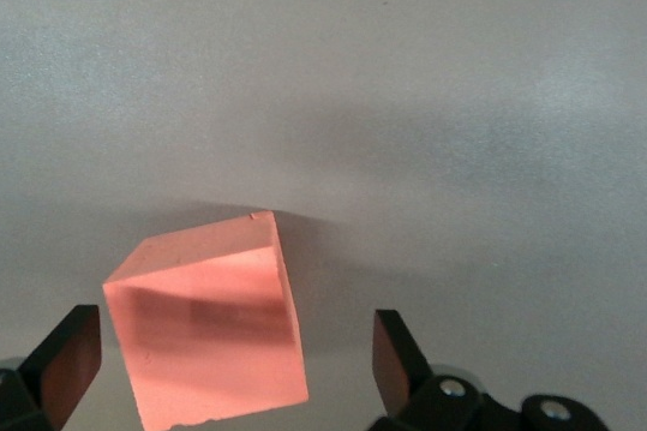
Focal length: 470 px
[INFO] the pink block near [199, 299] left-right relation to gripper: Left
